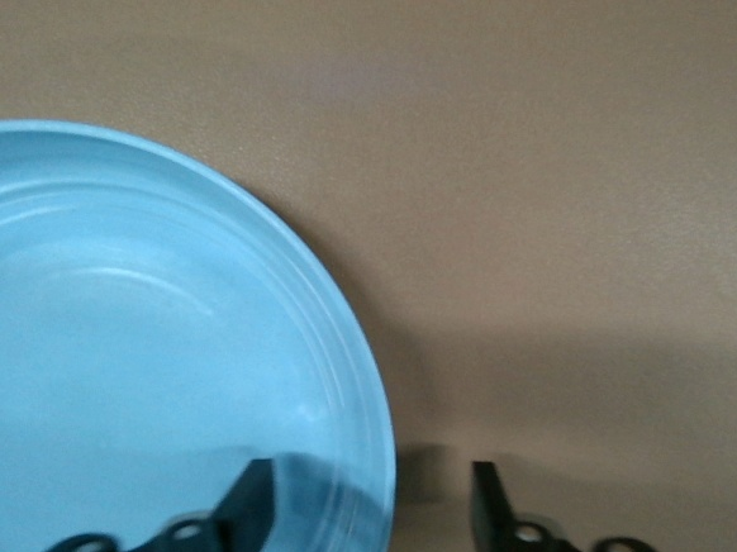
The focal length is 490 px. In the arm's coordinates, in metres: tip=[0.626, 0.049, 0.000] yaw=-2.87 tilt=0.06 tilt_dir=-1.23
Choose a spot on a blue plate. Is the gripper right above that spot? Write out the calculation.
Blue plate: at (153, 367)
Spot straight below the gripper: (376, 484)
Gap right in the picture ≈ -0.070 m
Gap up in the picture ≈ 0.041 m
Picture right, in the arm's axes = (cos(yaw), sin(yaw)) = (cos(-2.87), sin(-2.87)) = (-0.963, -0.268)
Picture up, in the arm's axes = (-sin(yaw), cos(yaw)) = (0.268, -0.963)
Move = gap right × picture right + gap up × picture up = -0.070 × (-0.963, -0.268) + 0.041 × (0.268, -0.963) = (0.078, -0.021) m
New position = tip + move = (0.626, 0.049) + (0.078, -0.021) = (0.704, 0.028) m
Length of the move = √(0.078² + (-0.021)²) = 0.081 m
Lined up (within 0.02 m)? 0.081 ≥ 0.02, so no
